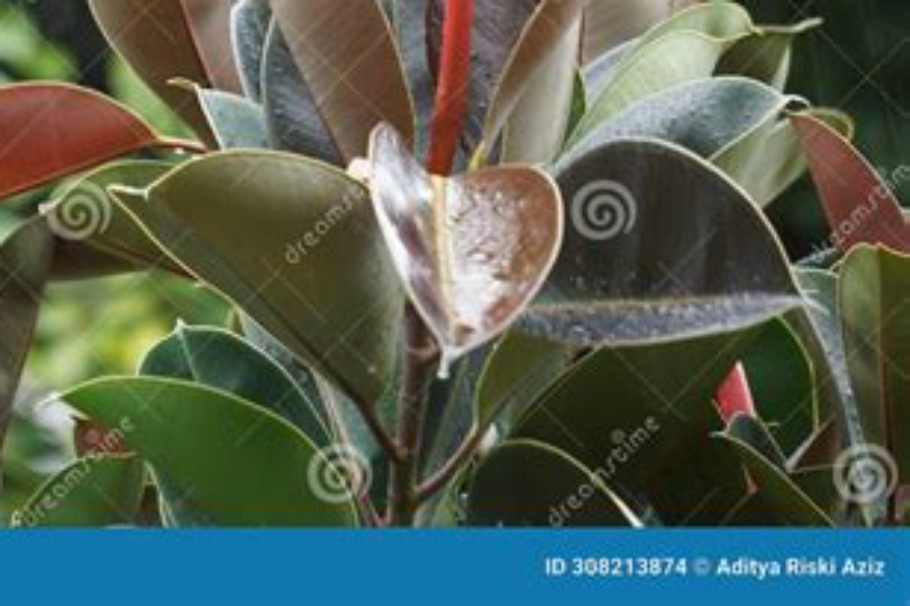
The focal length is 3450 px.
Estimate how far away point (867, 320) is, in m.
1.37
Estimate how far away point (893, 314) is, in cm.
137.0
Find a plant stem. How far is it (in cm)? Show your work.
Pixel: (412, 418)
Endpoints: (400, 524), (412, 305)
Span in pixels = √((412 - 400)² + (524 - 305)²) = 219 px
Real span ≈ 8.5 cm
Depth = focal length · real span / span in pixels = 3450 · 8.5 / 219 = 133.9 cm
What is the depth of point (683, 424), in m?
1.40
